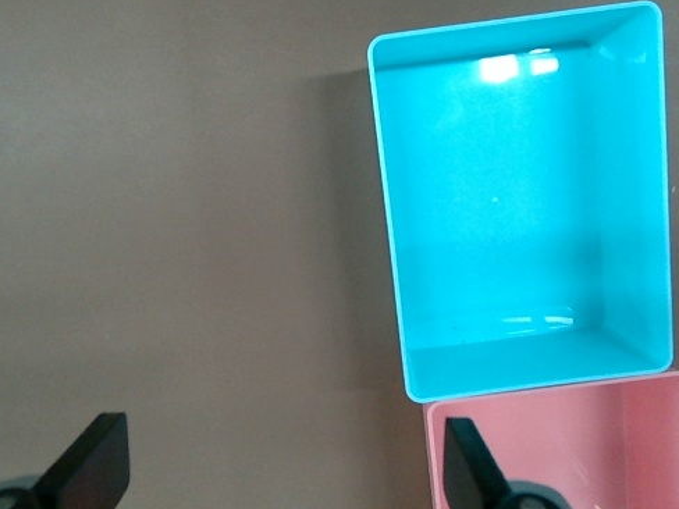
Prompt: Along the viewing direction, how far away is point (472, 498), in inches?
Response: about 4.9 in

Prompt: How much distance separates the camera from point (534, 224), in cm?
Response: about 56.4 cm

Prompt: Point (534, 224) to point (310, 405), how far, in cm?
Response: about 30.8 cm

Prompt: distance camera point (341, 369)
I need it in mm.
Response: about 588 mm

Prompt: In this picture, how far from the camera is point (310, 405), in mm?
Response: about 595 mm

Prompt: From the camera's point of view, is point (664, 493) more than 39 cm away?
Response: yes

